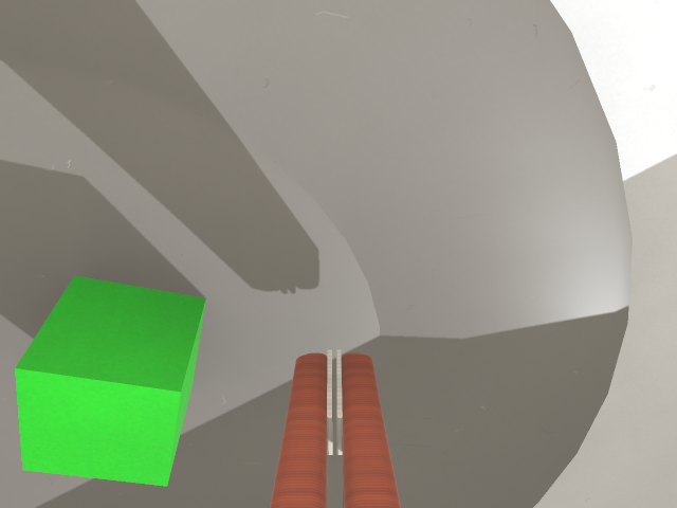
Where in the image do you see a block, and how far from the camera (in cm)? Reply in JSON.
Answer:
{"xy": [109, 382], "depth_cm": 10.1}

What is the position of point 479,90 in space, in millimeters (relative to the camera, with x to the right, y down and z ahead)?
(25, -28, 95)

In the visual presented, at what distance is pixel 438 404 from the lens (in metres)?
0.143

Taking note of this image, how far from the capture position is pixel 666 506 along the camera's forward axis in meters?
0.188

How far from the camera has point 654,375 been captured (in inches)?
6.04

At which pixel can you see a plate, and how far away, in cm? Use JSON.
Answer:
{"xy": [323, 228], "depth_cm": 11.9}

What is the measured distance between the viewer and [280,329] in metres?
0.133

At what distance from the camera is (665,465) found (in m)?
0.176

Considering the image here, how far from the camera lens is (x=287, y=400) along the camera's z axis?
14.7cm

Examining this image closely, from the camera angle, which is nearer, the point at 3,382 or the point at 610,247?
the point at 610,247

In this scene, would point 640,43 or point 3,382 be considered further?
point 3,382

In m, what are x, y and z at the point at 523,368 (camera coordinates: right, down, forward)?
(0.045, 0.028, 0.132)

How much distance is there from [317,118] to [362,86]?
1.1cm

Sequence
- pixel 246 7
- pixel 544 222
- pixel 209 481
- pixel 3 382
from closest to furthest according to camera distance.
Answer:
pixel 246 7 < pixel 544 222 < pixel 3 382 < pixel 209 481

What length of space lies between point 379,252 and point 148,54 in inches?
2.37

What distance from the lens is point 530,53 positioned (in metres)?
0.090

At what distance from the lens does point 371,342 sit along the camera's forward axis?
0.137 meters

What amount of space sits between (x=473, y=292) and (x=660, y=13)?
0.065 metres
